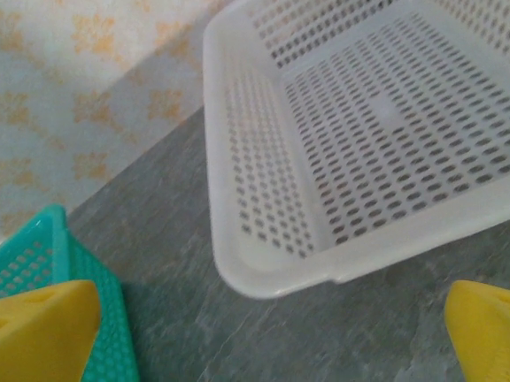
To sit at the horizontal centre of the frame, the white basket at [379, 87] should move left.
From the teal basket at [42, 255], the jaws are off to the right as seen in the photo.
Looking at the image, the white basket at [379, 87] is positioned relative to the teal basket at [42, 255] in this vertical direction: up.
